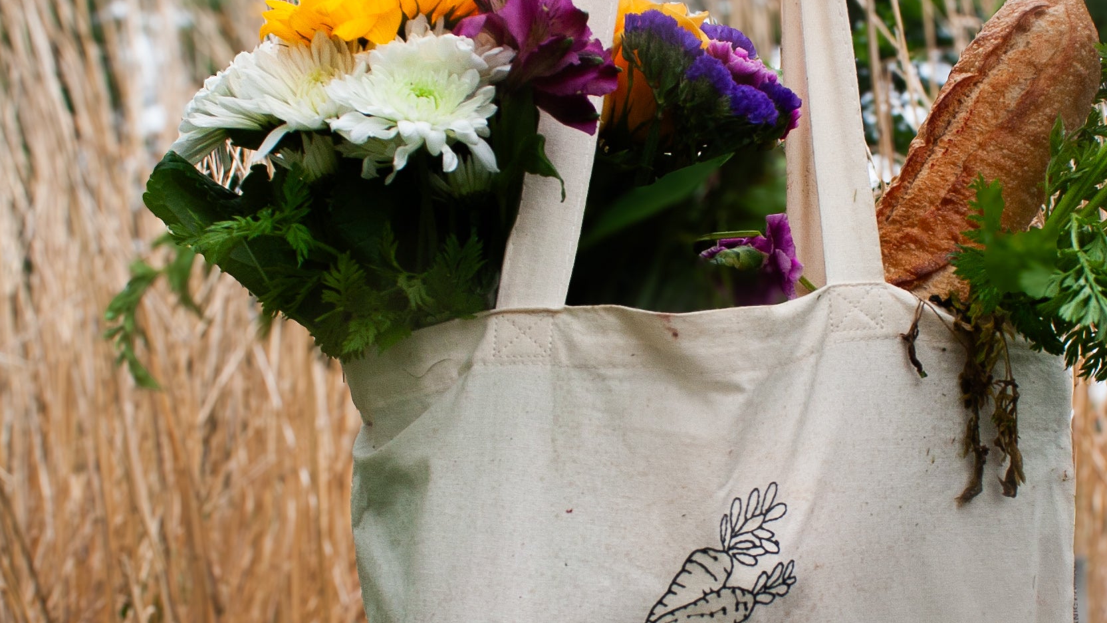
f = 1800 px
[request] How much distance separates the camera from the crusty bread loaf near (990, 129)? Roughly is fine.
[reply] Roughly 80cm.
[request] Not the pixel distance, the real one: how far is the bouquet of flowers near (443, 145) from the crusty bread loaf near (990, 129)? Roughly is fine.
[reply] ~24cm
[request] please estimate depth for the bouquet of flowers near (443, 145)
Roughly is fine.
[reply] Around 73cm.
